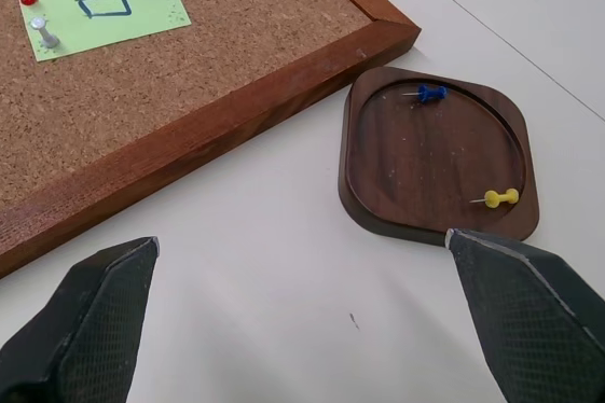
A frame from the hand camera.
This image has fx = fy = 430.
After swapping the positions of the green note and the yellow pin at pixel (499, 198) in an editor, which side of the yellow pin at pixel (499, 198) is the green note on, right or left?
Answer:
Right.
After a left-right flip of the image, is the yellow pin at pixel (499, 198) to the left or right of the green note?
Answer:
Left.
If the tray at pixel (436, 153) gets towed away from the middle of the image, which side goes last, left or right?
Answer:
Left.
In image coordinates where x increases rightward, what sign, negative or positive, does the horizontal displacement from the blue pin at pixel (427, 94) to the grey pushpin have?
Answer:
Negative.
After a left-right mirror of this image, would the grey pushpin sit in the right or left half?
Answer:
Right.
